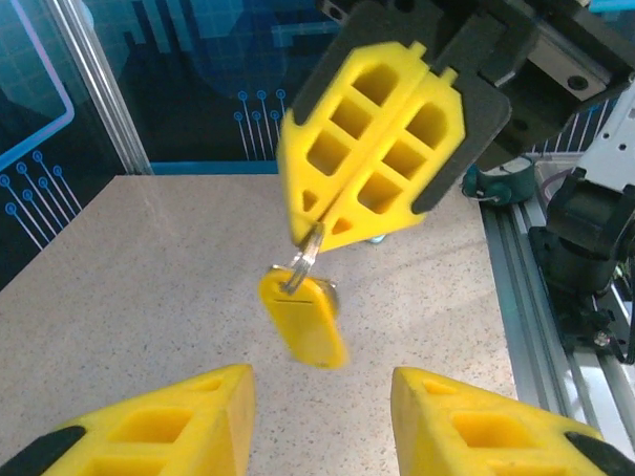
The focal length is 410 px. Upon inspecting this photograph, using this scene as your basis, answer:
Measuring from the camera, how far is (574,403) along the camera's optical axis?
384 millimetres

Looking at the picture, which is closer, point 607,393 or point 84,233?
point 607,393

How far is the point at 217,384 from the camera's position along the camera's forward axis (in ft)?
0.263

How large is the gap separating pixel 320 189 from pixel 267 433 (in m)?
0.350

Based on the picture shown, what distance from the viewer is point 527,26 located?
10.9 cm

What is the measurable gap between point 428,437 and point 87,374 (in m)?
0.514

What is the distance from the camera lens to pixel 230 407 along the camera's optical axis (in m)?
0.074

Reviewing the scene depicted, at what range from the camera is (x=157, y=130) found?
834 millimetres

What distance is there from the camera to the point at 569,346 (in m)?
0.428

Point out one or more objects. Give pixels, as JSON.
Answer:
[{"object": "keyring", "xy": [305, 322]}]

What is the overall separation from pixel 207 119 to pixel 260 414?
585 millimetres

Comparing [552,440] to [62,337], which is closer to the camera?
[552,440]

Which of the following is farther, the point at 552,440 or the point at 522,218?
the point at 522,218

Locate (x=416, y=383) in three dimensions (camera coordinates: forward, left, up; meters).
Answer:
(0.080, -0.019, -0.028)

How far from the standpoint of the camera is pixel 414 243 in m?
0.578

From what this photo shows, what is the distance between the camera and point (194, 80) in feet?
2.450

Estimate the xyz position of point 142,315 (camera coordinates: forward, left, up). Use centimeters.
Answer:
(53.4, 23.1, -10.1)

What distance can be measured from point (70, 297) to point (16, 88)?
33.8 centimetres
